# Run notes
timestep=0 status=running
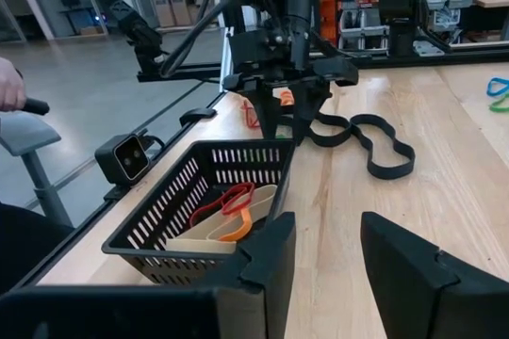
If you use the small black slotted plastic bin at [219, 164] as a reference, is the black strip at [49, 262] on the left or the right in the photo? left
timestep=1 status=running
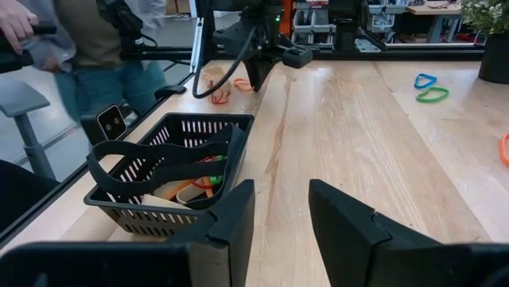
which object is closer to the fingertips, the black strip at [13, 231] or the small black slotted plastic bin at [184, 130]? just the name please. small black slotted plastic bin
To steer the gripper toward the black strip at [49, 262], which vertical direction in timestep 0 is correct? down
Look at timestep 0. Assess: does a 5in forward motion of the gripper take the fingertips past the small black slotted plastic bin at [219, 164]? No.
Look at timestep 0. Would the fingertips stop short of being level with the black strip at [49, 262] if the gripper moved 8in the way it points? No.
